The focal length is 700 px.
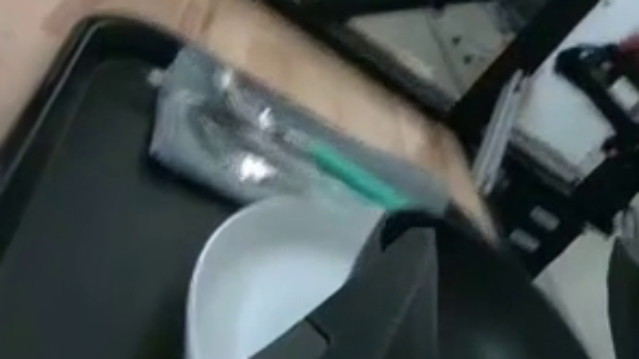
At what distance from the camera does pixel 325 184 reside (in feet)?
1.487

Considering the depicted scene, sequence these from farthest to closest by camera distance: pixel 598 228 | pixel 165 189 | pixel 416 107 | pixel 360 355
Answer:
pixel 598 228
pixel 416 107
pixel 165 189
pixel 360 355

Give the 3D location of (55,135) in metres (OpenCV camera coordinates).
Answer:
(-0.114, -0.020, 0.339)

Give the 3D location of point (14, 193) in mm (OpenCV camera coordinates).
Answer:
(-115, 5, 298)

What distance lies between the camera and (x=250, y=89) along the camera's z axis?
0.474m

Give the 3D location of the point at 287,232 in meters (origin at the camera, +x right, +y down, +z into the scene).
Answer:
(-0.015, 0.028, 0.383)

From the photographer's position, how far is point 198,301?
0.297 m

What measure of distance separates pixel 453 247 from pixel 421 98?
350mm

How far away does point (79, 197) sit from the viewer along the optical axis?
12.83 inches

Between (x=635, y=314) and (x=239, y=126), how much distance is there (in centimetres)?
36.5

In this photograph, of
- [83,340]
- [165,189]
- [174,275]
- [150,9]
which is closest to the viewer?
[83,340]

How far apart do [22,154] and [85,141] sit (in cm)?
4.8

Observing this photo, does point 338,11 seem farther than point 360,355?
Yes

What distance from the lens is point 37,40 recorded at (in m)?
0.389

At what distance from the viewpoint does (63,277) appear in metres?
0.292

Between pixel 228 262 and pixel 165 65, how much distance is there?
16.0 centimetres

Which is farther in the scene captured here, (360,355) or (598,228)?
(598,228)

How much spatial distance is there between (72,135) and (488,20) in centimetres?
60.5

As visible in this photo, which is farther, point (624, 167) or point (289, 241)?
point (624, 167)

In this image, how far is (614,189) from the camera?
87.1 centimetres

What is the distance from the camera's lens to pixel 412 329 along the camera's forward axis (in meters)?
0.080

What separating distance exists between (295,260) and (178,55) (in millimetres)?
155

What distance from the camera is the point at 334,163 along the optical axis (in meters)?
0.475
